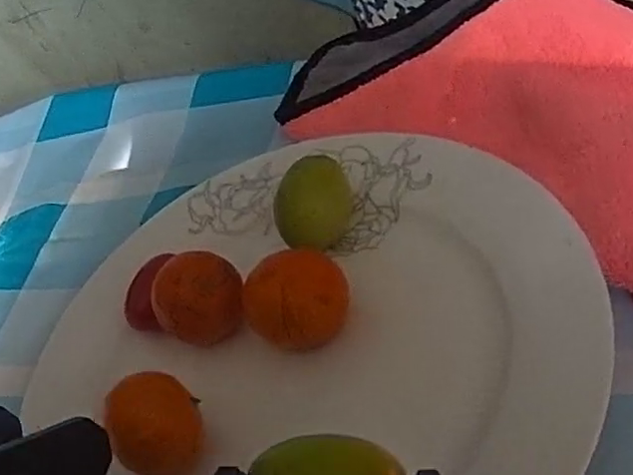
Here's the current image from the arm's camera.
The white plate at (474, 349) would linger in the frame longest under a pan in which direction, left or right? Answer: right
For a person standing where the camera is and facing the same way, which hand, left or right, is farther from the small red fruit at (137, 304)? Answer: right
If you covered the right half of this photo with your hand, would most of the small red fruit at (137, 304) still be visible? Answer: yes
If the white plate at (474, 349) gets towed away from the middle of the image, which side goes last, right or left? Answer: left
